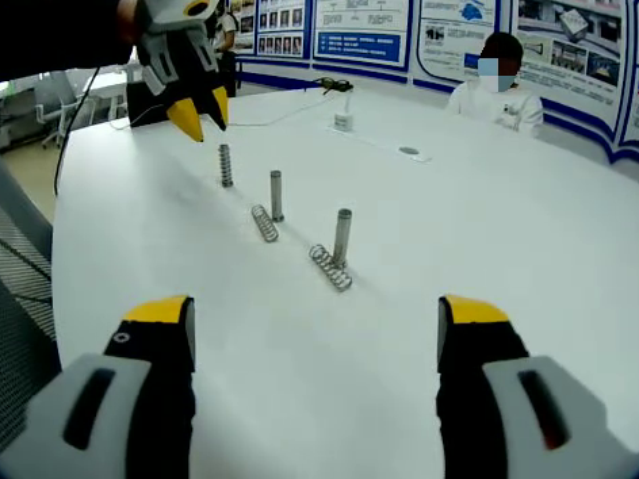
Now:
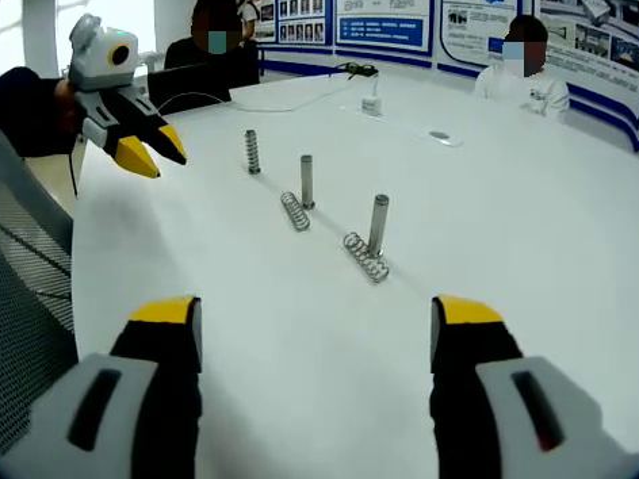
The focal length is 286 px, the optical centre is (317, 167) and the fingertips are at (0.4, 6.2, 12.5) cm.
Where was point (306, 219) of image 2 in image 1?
[275, 232]
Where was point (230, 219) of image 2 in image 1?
[203, 230]
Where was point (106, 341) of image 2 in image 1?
[98, 341]
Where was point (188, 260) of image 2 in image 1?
[164, 268]
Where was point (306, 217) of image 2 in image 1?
[275, 229]
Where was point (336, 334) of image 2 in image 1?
[303, 340]
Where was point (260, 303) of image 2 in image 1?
[231, 309]
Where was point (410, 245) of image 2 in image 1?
[375, 257]
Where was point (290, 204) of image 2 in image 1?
[260, 217]
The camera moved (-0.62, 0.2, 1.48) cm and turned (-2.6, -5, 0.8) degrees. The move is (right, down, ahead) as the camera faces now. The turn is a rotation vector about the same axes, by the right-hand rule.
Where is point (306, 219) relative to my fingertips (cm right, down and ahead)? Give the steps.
In image 1: (275, 232)
Lens distortion: small
Corrected for the turn = (275, 232) rotated by (2.6, 5, -0.8) degrees = (301, 218)
Shift in x = 301 − 306 = -5 px, too small to triangulate
Estimated depth ≈ 26.9 cm
Right of the camera = (x − centre x) × depth ÷ focal length = (306 − 317) × 26.9 ÷ 286 = -1.0 cm
Down from the camera = (y − centre y) × depth ÷ focal length = (219 − 167) × 26.9 ÷ 286 = 4.9 cm
Offset = (right, down, depth) − fingertips = (-1.0, 4.9, 26.9) − (0.4, 6.2, 12.5) = (-1.4, -1.3, 14.4) cm
Is that point where the fingertips would close? no
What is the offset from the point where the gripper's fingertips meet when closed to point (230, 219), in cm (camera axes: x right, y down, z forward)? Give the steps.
In image 1: (203, 230)
Lens distortion: small
Corrected for the turn = (203, 230) rotated by (2.6, 5, -0.8) degrees = (233, 216)
Shift in x = 233 − 230 = 3 px, too small to triangulate
Estimated depth ≈ 28.0 cm
Right of the camera ≈ -8.9 cm
Down from the camera ≈ 5.4 cm
Offset = (right, down, depth) − fingertips = (-8.9, 5.4, 28.0) − (0.4, 6.2, 12.5) = (-9.3, -0.8, 15.5) cm
Is that point where the fingertips would close? no
